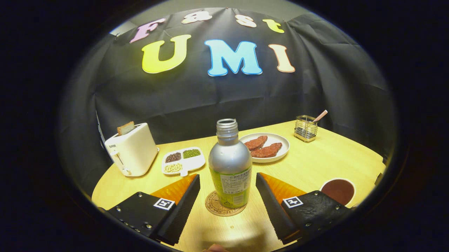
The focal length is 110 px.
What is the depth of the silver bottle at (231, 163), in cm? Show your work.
True size ≈ 5.5 cm
Endpoints: (208, 163), (252, 163)
Size in pixels = 252 - 208 = 44 px
Depth = focal length · true size / size in pixels = 110 · 5.5 / 44 = 13.8 cm
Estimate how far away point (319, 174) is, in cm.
21.7
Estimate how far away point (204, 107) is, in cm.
59.1
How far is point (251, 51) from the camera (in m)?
0.55
